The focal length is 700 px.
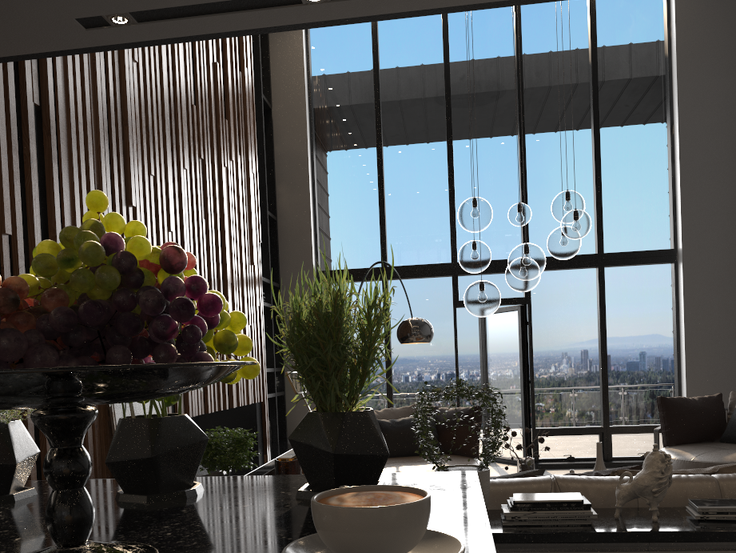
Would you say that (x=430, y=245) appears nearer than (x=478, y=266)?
No

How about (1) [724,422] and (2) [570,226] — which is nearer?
(2) [570,226]

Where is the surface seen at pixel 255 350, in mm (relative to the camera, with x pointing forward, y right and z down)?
(6766, -1097, 714)

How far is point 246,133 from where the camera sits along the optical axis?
23.0 feet

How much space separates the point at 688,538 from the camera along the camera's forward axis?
93.0 inches

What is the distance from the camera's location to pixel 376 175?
8994 mm

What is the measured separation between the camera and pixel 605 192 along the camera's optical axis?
8640 millimetres

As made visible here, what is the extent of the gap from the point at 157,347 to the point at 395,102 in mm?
8723

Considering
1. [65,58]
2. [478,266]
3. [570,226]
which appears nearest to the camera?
[65,58]

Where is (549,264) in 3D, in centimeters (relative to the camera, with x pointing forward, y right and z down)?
(851, 216, -13)

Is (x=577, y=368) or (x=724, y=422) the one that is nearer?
(x=724, y=422)

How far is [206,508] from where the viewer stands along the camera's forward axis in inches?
34.6

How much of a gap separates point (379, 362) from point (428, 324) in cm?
504

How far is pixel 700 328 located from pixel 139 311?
844cm

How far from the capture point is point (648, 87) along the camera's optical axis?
344 inches

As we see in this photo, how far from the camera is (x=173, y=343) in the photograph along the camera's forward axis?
2.17 ft

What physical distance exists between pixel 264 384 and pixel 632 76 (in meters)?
5.66

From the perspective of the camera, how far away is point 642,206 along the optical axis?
8.57 metres

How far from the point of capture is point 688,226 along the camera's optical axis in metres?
8.22

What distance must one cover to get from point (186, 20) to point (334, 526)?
2.61m

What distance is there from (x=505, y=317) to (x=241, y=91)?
414cm

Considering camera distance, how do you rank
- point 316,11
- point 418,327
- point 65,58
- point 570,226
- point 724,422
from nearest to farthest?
point 316,11
point 65,58
point 570,226
point 418,327
point 724,422

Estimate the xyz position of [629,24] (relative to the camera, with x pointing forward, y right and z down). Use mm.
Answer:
(8846, 3067, -2911)
